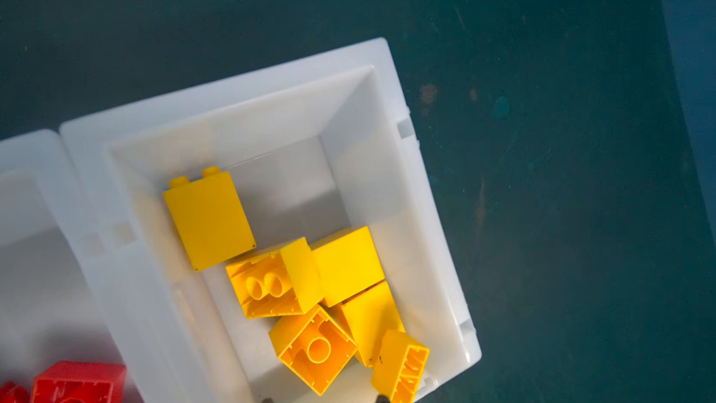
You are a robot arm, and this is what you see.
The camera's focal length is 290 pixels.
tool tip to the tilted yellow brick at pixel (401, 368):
0.07 m
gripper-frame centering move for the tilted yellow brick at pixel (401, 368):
right 0.04 m / down 0.04 m
